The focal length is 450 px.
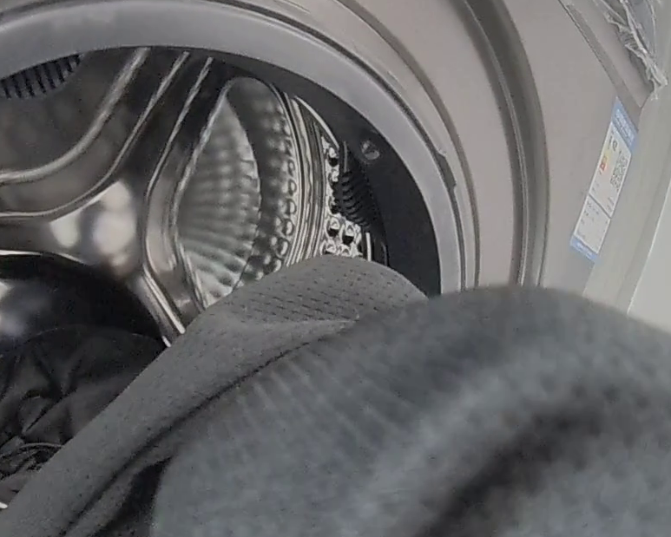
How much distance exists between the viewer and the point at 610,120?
0.909ft

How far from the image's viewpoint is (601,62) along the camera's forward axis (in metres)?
0.248

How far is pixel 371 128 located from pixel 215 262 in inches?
13.16

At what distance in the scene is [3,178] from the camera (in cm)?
31.4

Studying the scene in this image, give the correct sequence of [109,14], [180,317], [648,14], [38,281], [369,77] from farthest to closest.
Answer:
[180,317] → [38,281] → [648,14] → [369,77] → [109,14]

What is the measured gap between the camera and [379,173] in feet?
0.681

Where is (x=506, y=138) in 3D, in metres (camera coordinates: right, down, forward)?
(0.090, -0.065, 0.223)

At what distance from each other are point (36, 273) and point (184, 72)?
0.237 m

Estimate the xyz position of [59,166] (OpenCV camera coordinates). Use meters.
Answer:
(-0.237, -0.087, 0.336)

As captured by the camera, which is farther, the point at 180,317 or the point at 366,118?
the point at 180,317

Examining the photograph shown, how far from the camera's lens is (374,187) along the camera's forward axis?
0.226 metres

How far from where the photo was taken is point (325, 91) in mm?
155

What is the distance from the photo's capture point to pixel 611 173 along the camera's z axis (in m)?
0.301

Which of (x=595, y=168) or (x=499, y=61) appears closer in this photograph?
(x=499, y=61)

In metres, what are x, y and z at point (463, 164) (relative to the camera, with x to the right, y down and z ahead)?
(0.063, -0.050, 0.214)

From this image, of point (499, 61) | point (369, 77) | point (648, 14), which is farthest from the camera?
point (648, 14)

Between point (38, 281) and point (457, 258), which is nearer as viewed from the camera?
point (457, 258)

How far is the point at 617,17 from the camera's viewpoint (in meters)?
0.239

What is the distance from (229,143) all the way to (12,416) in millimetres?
324

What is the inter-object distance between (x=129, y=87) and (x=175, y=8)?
0.288 meters

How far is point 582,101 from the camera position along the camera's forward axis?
0.246 m

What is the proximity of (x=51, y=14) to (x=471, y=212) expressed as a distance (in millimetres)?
203

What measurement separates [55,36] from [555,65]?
0.773 ft
